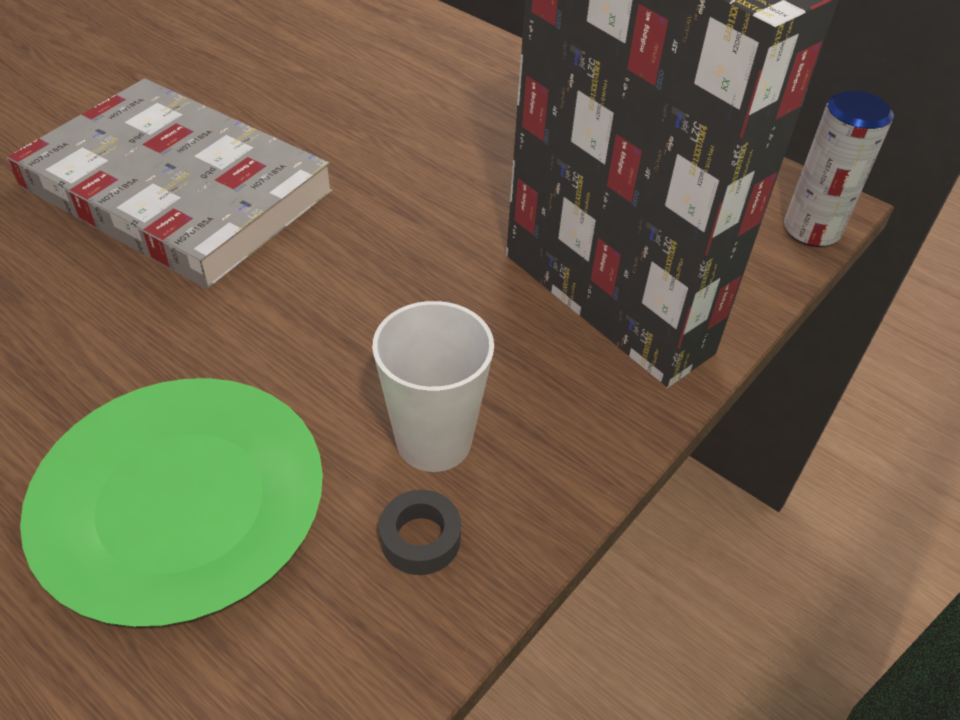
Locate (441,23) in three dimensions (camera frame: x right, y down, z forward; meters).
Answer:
(-0.046, -0.402, 1.071)

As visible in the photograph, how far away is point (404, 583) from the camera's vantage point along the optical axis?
1.917 ft

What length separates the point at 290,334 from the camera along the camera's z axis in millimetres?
727

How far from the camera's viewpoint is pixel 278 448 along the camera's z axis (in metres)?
0.638

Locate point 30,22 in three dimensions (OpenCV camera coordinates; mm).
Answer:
(-521, -392, 1039)

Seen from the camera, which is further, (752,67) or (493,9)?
(493,9)

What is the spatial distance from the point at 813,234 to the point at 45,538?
666 mm

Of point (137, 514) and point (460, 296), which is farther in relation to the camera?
point (460, 296)

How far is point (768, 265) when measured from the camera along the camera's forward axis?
2.634 feet

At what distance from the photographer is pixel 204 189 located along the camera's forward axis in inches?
31.32

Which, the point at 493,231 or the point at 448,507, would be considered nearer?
the point at 448,507

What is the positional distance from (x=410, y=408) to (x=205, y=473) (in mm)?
165

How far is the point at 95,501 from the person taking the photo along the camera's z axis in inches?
24.10

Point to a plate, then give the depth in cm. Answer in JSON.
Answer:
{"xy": [171, 502], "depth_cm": 61.4}

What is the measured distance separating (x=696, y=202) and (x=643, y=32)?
0.112 meters

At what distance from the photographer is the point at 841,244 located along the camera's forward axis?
826 mm

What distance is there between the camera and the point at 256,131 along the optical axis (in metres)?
0.857

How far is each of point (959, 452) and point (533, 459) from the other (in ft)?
4.601
